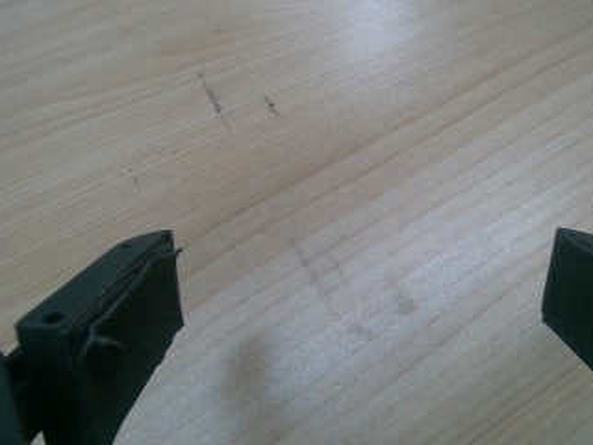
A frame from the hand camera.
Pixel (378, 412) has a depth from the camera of 112 millimeters.
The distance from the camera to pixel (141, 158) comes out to 170 millimeters.
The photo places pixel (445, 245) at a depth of 134 millimeters.
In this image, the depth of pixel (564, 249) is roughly 84 millimeters.
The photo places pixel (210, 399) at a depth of 121 millimeters.
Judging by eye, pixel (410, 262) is 133 millimeters from the camera.
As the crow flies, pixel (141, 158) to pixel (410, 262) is 116 millimeters.
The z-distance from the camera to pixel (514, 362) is 114 millimeters.
